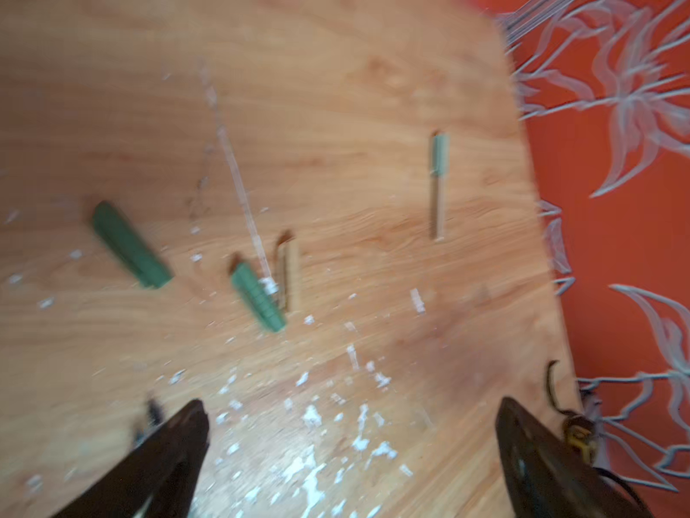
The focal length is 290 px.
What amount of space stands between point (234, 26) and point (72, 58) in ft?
0.397

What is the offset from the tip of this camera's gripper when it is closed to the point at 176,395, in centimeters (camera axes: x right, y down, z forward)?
(-10.9, 3.5, 9.4)

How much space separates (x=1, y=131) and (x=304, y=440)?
266mm

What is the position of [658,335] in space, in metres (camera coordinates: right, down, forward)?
(0.550, 0.125, 0.511)

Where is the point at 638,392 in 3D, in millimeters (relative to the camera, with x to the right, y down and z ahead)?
(548, 232, 547)

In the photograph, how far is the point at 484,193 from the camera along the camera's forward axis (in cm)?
44.6

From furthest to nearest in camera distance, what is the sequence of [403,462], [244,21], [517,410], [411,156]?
[411,156] → [403,462] → [244,21] → [517,410]

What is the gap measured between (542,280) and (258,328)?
0.515 meters

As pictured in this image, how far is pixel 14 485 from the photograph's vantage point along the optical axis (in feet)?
0.484

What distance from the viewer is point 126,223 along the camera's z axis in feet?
0.584

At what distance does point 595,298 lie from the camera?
0.576m

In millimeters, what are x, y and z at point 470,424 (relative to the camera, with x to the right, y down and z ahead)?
(152, 188, 357)

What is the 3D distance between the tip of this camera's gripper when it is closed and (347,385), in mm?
178

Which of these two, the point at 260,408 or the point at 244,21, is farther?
the point at 244,21

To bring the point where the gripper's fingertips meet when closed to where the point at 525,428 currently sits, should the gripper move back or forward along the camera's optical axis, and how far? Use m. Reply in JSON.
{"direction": "back", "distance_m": 0.019}

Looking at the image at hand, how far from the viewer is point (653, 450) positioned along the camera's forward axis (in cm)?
54.6

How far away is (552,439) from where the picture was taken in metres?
0.074

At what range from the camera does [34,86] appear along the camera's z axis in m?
0.167

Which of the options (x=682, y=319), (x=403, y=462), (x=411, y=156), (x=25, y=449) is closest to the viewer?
(x=25, y=449)

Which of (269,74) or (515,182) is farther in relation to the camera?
(515,182)

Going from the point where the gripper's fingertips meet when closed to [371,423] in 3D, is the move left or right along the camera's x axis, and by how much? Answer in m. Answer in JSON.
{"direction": "right", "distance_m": 0.025}

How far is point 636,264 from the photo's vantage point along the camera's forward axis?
519 millimetres

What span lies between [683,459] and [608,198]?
44.6cm

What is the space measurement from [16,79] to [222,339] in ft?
0.610

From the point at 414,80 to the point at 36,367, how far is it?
0.440m

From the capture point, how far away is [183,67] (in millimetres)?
215

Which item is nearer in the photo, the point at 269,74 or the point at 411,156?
the point at 269,74
